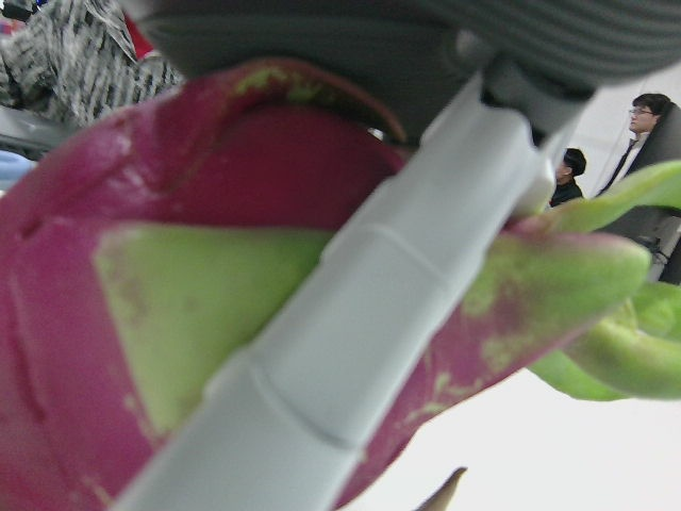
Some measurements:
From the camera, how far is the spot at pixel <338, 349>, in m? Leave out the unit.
0.062
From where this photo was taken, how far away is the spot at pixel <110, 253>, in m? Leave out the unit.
0.079
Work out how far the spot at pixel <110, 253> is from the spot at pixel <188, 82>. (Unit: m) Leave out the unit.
0.035
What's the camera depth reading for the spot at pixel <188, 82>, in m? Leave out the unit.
0.090
